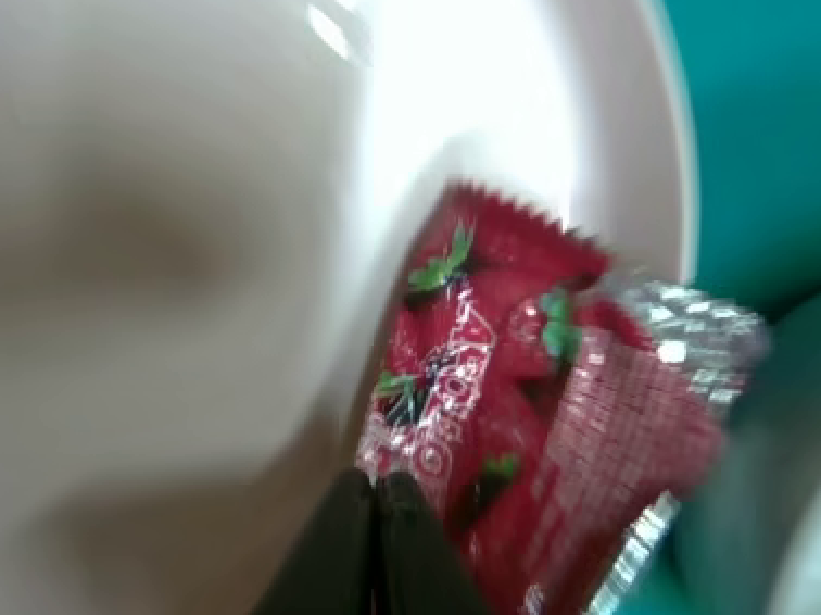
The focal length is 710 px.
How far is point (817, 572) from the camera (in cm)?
16.2
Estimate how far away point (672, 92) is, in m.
0.118
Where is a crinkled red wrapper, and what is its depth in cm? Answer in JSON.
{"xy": [544, 427], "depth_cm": 11.4}
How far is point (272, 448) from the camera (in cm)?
13.7
